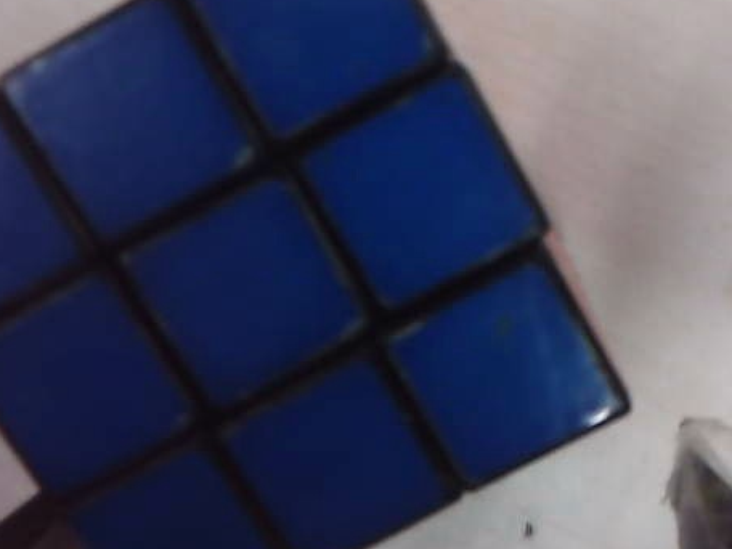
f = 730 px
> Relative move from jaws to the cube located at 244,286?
Left 1.1 centimeters, up 3.8 centimeters, back 1.0 centimeters.
